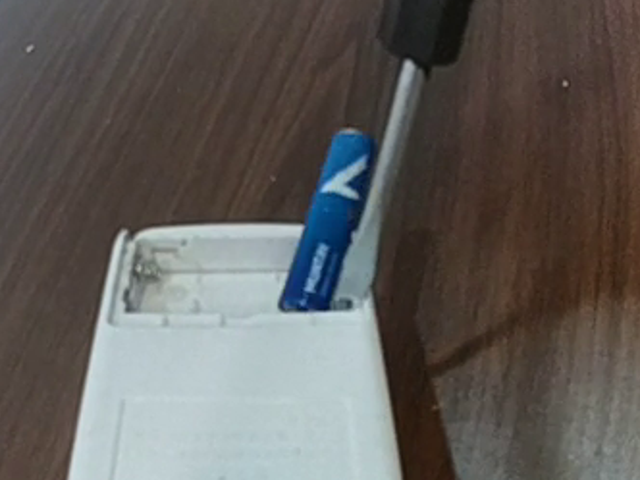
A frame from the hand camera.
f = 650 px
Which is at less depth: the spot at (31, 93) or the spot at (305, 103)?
spot at (305, 103)
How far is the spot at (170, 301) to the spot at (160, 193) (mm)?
104
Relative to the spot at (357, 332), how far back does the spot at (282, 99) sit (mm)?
107
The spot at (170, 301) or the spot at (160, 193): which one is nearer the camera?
spot at (170, 301)
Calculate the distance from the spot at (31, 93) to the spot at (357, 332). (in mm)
307
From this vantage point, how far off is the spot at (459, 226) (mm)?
163
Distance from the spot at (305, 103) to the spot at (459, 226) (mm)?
81
